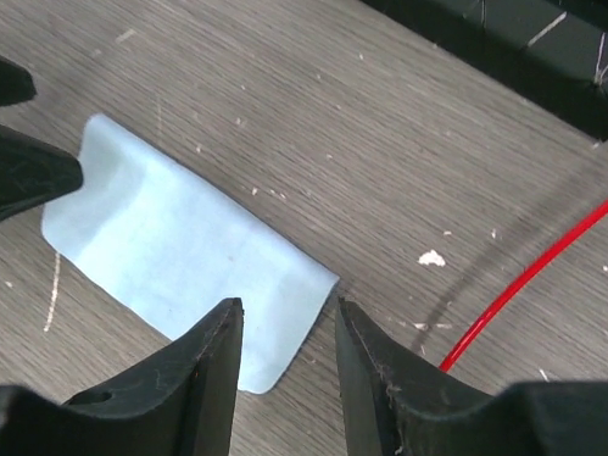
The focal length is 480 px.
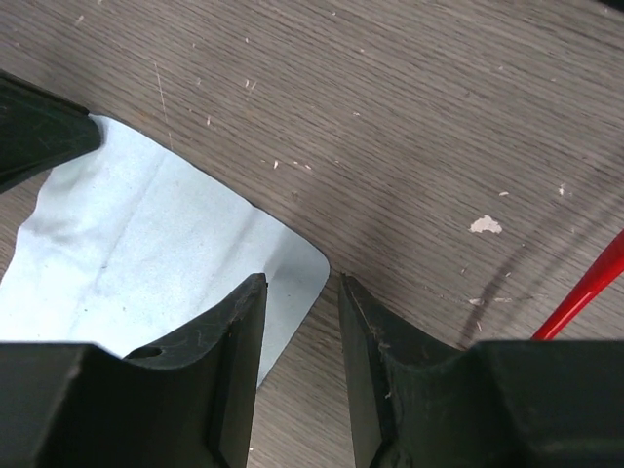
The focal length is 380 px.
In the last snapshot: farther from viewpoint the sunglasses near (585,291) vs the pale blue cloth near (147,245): the pale blue cloth
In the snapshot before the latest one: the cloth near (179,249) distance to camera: 22 cm
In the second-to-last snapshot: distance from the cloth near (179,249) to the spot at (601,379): 18 cm
